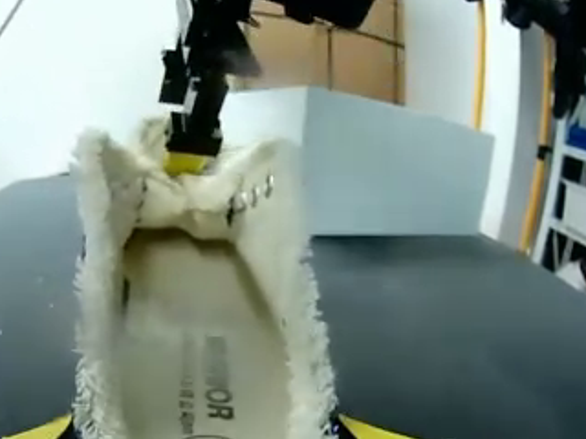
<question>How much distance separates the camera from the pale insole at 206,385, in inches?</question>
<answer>Roughly 4.6 inches from the viewpoint.</answer>
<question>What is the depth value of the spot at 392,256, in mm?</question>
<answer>Close to 358 millimetres.</answer>
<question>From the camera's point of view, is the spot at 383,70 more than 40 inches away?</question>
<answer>yep</answer>
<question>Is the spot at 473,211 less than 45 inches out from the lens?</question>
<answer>yep</answer>
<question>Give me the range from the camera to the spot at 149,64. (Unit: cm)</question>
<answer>134.2 centimetres from the camera.</answer>
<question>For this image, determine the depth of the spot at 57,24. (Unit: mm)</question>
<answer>1157 millimetres.</answer>
